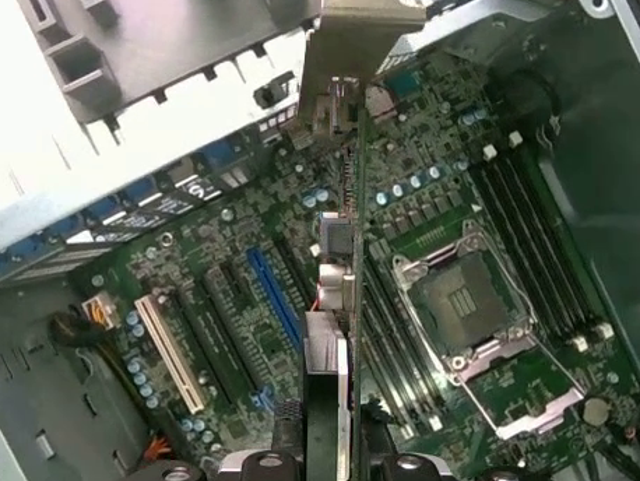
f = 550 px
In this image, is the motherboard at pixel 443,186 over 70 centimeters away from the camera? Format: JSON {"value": false}
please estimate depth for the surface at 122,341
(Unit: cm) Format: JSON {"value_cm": 37.7}
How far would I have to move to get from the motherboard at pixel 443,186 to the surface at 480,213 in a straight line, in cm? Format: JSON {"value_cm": 3.2}
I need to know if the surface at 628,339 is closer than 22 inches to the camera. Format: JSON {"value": true}
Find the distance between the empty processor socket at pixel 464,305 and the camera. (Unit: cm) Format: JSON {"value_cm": 39.1}
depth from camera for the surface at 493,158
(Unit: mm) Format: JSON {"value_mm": 387}
